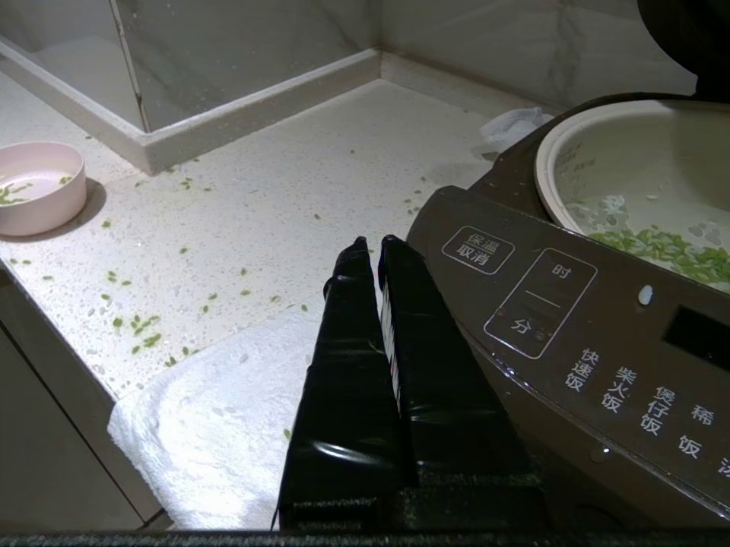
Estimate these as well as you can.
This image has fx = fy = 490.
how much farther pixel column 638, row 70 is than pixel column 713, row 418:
420 mm
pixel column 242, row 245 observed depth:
477 mm
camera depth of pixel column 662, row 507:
140 mm
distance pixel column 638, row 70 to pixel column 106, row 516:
1058 mm
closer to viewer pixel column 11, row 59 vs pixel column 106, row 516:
Pixel column 11, row 59
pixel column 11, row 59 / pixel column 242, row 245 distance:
526 mm
